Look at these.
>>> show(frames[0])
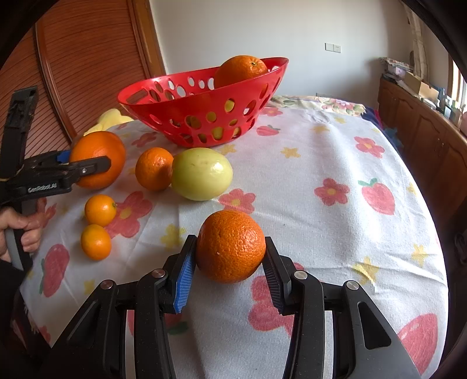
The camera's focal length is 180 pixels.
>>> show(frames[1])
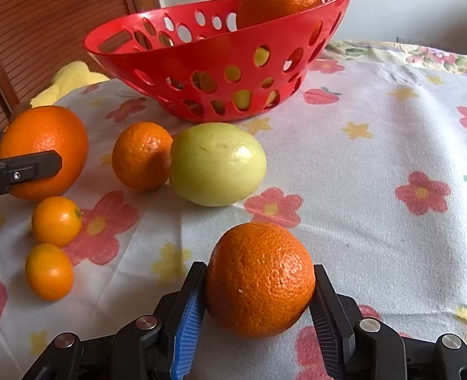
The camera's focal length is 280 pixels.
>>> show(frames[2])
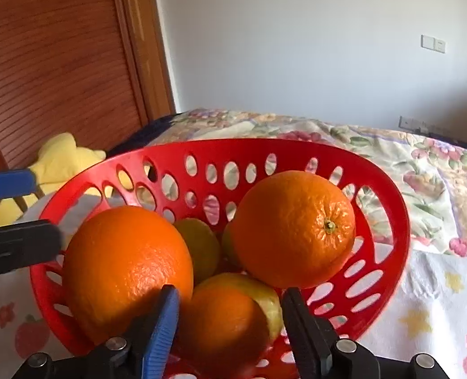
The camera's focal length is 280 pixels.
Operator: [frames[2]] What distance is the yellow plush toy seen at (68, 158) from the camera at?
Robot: That's 583 mm.
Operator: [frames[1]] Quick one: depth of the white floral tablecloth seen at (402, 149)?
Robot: Roughly 173 mm from the viewpoint.
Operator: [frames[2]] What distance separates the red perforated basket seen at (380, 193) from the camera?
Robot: Looks like 161 mm.
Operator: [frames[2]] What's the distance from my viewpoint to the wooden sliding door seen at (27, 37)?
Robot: Roughly 584 mm from the viewpoint.
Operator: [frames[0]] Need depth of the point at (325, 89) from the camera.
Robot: It's 1481 mm away.
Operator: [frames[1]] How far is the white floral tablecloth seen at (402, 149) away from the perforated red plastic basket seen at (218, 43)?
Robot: Roughly 142 mm.
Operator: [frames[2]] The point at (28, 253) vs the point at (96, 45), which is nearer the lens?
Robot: The point at (28, 253), it seems.
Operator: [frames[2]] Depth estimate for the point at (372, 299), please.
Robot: About 109 mm.
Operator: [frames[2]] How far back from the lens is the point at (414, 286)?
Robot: Estimated at 196 mm.
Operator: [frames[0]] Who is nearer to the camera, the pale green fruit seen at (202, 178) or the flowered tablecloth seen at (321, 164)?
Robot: Pretty sure it's the pale green fruit.
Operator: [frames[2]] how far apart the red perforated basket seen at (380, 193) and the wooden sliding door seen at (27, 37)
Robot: roughly 987 mm
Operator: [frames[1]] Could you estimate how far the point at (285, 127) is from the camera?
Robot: The depth is 216 mm.
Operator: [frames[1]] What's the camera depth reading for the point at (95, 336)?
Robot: Roughly 121 mm from the viewpoint.
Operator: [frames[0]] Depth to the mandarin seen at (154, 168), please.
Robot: 161 mm, roughly.
